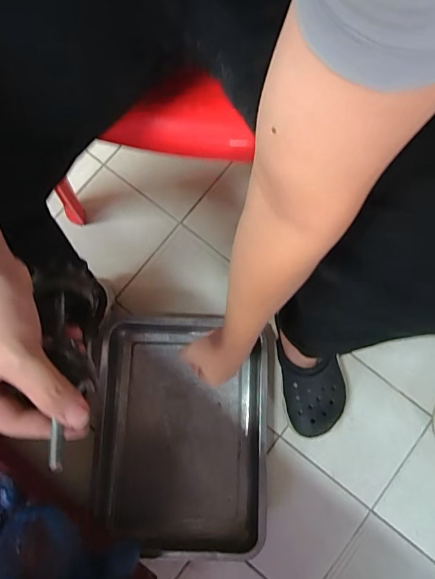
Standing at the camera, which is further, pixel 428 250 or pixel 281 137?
pixel 428 250

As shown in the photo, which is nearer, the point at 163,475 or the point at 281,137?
the point at 281,137

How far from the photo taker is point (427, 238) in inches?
10.68

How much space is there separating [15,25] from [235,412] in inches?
24.33

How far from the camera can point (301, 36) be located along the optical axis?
17.5cm

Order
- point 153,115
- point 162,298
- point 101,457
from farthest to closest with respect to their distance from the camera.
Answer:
point 162,298
point 101,457
point 153,115

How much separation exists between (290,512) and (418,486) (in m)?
0.23

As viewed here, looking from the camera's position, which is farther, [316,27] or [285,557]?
[285,557]

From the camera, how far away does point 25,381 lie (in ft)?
0.72

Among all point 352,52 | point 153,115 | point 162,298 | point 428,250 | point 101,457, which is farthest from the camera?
point 162,298

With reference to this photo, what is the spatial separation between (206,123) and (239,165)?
15.97 inches

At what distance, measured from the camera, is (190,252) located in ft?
2.56

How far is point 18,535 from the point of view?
534mm

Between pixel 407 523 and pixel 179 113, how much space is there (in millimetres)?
725

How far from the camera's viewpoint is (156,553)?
0.64 metres

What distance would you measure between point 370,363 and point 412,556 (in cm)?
31.7

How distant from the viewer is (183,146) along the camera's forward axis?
16.35 inches

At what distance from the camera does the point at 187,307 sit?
75.7 cm

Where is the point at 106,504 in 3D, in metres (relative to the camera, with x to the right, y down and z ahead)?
(-0.181, 0.351, 0.650)

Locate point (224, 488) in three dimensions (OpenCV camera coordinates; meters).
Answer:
(0.012, 0.342, 0.685)

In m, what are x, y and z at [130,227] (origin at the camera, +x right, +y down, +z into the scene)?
(-0.170, -0.121, 0.782)

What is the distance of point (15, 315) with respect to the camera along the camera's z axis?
0.747 ft

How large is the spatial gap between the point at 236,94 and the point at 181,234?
0.45 metres
